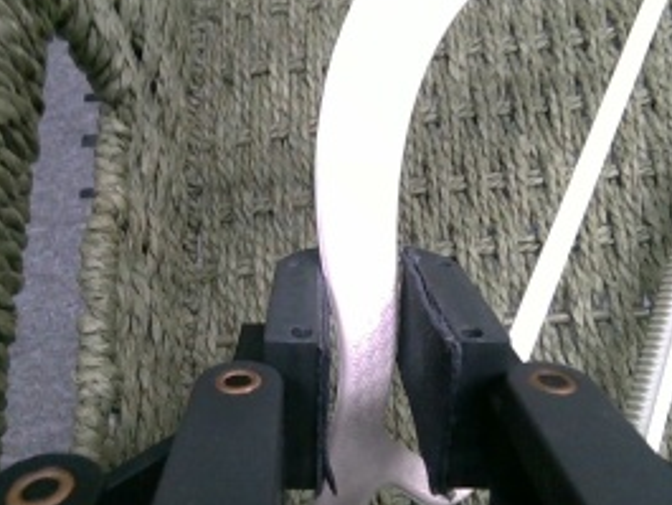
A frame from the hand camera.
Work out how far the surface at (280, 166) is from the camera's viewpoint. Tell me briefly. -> Along the camera's viewing axis, the surface at (280, 166) is 18.9 centimetres out.
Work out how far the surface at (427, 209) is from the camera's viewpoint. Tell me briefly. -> Along the camera's viewing axis, the surface at (427, 209) is 18.5 centimetres out.
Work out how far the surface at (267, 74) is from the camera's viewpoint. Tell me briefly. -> Along the camera's viewing axis, the surface at (267, 74) is 20.0 centimetres out.
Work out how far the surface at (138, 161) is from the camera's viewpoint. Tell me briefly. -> Along the camera's viewing axis, the surface at (138, 161) is 12.7 centimetres out.
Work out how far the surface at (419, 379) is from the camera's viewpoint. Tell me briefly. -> Along the camera's viewing axis, the surface at (419, 379) is 8.6 centimetres out.
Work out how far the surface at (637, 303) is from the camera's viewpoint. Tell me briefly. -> Along the camera's viewing axis, the surface at (637, 303) is 17.6 centimetres out.
